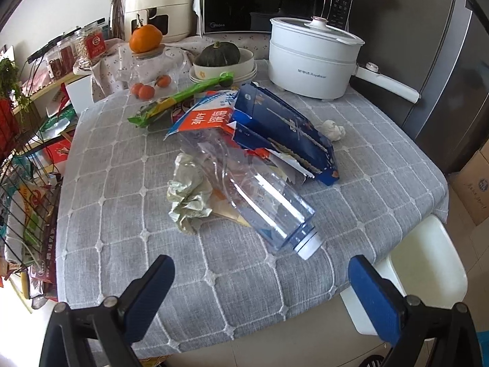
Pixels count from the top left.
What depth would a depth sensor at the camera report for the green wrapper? around 26.7 centimetres
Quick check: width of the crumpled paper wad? around 5.2 centimetres
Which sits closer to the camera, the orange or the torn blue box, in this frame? the torn blue box
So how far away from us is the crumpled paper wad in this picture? around 21.8 centimetres
